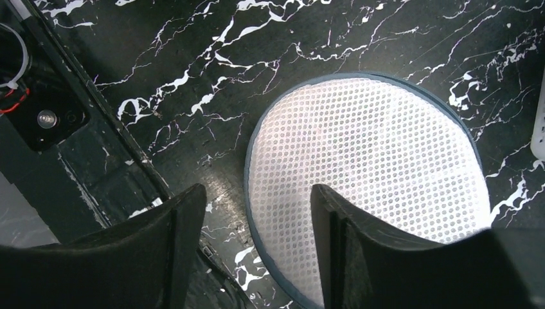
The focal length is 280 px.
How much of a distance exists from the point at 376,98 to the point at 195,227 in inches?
5.69

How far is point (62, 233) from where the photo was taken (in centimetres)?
29.9

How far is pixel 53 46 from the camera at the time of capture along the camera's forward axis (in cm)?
29.6

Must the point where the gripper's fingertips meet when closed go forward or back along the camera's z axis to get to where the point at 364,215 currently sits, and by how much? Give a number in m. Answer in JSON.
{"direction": "back", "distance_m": 0.051}

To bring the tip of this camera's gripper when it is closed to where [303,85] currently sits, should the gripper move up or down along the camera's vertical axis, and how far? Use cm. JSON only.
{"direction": "up", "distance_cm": 6.5}

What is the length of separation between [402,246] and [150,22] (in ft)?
1.085

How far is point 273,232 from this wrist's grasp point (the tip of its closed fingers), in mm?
26

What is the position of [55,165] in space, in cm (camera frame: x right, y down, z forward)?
(-23.5, 0.9, 29.8)

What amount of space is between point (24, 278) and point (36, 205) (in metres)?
0.341

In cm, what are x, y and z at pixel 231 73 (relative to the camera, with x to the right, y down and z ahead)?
(-4.5, -9.0, 30.1)

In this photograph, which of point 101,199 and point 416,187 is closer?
point 416,187

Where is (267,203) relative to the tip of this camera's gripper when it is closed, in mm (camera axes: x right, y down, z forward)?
(5, 9, 10)

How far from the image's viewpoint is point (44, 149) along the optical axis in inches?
11.68

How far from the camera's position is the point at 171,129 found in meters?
0.300

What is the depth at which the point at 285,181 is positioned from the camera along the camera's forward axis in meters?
0.168

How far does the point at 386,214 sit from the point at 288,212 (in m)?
0.063

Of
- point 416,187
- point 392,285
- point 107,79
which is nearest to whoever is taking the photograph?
point 392,285

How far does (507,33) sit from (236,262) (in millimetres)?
393

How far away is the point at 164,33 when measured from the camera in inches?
11.75

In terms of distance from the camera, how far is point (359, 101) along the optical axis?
190 mm

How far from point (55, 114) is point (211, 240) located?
0.705 feet

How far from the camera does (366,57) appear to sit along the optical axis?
304 millimetres

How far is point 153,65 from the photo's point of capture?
299 mm

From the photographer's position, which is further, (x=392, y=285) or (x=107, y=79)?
(x=107, y=79)

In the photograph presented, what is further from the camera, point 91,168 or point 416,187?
point 91,168

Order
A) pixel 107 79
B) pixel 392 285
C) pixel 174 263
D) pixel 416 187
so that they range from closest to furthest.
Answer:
pixel 392 285, pixel 174 263, pixel 416 187, pixel 107 79

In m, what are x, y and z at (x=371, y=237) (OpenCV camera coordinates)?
(0.026, 0.021, 0.074)
